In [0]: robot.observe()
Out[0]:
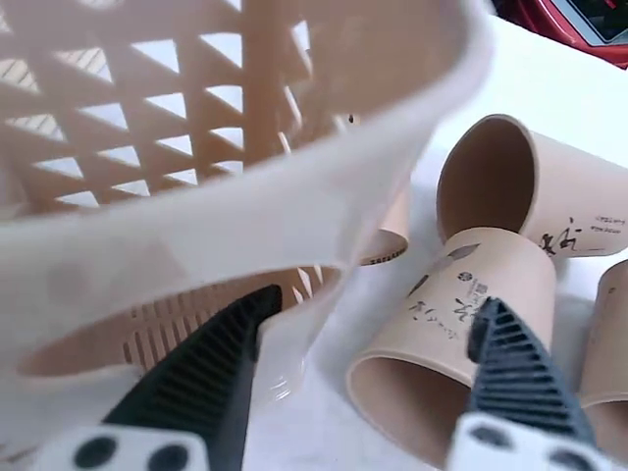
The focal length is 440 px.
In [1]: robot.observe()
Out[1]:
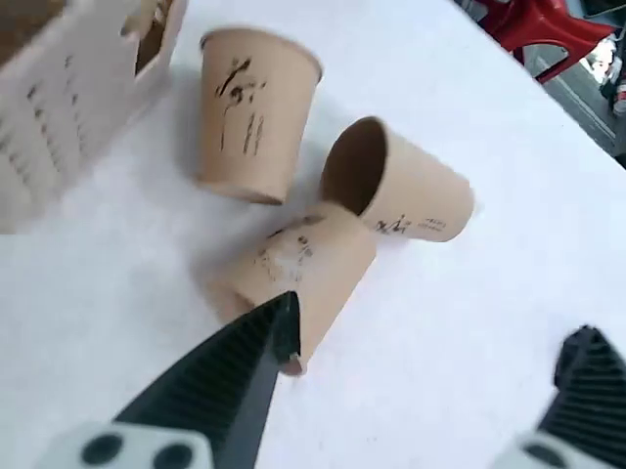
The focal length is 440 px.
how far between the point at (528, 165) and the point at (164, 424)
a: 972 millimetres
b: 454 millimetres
b
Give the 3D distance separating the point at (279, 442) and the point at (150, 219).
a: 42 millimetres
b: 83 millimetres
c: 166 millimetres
c
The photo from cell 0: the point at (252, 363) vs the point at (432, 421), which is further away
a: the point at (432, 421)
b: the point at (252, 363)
a
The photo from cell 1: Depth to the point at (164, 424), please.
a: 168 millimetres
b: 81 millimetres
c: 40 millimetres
b
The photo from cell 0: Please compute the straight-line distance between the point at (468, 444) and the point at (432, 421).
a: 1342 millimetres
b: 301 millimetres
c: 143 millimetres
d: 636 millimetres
c
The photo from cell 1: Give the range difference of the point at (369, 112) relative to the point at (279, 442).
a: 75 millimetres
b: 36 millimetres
a
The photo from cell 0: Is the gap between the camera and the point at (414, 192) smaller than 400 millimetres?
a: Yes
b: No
a
